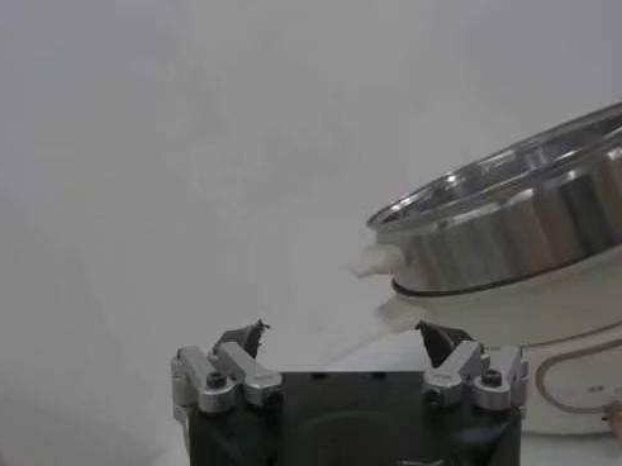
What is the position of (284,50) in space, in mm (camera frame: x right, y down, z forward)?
(-44, -304, 695)

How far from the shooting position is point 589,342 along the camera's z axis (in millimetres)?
303

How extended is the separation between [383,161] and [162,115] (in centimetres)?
37.6

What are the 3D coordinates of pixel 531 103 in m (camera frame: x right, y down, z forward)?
(0.407, -0.239, 0.757)

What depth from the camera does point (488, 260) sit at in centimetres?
31.5

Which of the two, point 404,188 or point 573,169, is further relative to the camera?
point 404,188

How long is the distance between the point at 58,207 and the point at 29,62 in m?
0.227

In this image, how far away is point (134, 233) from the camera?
2.275 feet

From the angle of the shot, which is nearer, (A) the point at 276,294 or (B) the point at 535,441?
(B) the point at 535,441

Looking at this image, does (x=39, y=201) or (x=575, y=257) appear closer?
(x=575, y=257)

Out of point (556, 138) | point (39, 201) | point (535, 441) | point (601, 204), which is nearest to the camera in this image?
point (601, 204)

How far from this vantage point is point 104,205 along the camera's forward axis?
68.5 centimetres

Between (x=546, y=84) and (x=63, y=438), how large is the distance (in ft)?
3.495

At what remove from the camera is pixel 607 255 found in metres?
0.281

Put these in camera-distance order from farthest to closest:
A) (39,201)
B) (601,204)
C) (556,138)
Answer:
(39,201) → (556,138) → (601,204)

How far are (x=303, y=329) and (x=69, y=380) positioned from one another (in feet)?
1.323

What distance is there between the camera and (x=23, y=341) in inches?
27.23

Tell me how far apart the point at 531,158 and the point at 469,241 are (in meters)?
0.255

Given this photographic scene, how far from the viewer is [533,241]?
0.295 m

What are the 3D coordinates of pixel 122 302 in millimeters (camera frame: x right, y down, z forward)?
(-315, 115, 700)

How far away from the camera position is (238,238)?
28.02 inches

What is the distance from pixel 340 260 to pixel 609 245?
0.481 metres

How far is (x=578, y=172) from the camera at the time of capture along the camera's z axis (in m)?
0.278
